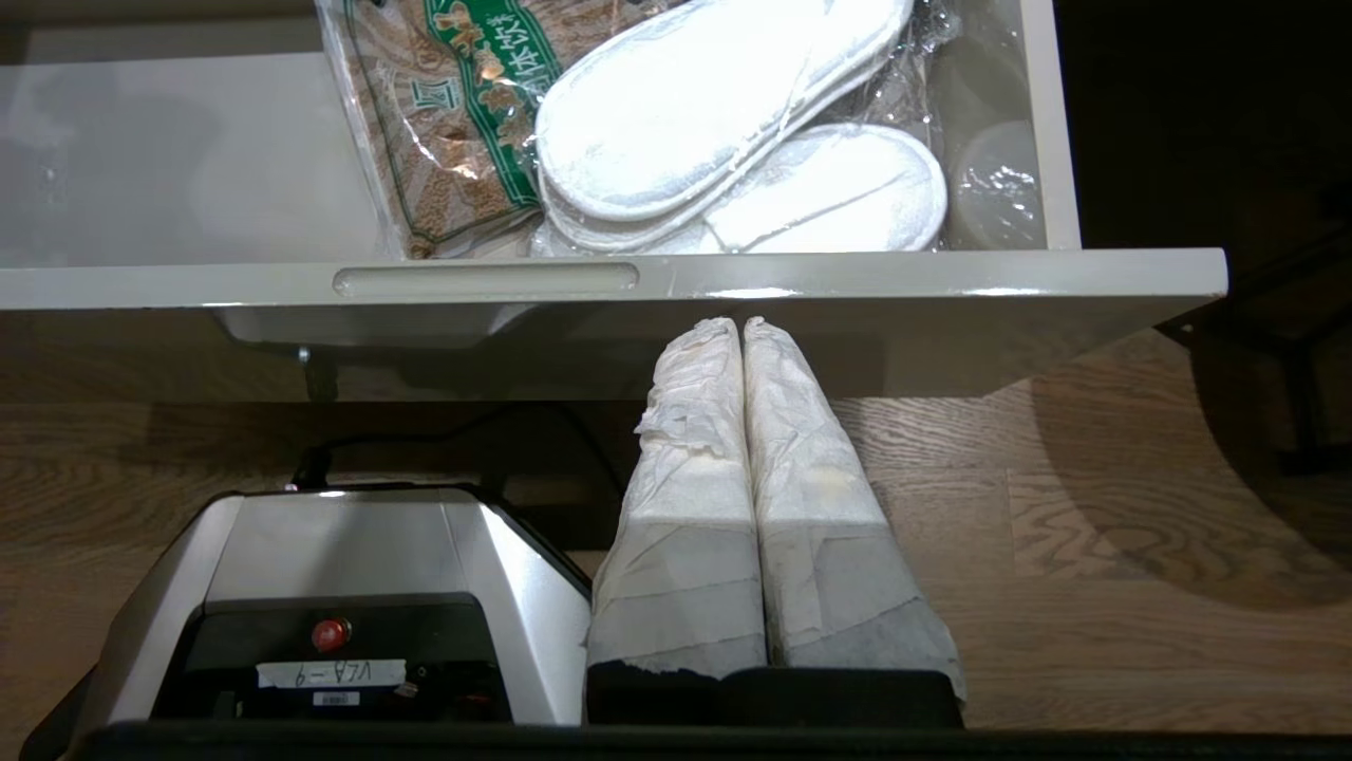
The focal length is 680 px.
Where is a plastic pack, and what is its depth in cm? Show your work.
Location: (753, 146)
Endpoints: (536, 129), (939, 123)
Apparent size = sqrt((939 - 536)^2 + (129 - 123)^2) = 403 px
Physical size: about 25.7 cm
Depth = focal length * physical size / apparent size = 680 * 25.7 / 403 = 43.4 cm
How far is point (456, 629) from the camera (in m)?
0.583
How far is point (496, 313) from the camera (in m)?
0.270
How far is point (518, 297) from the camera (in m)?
0.258
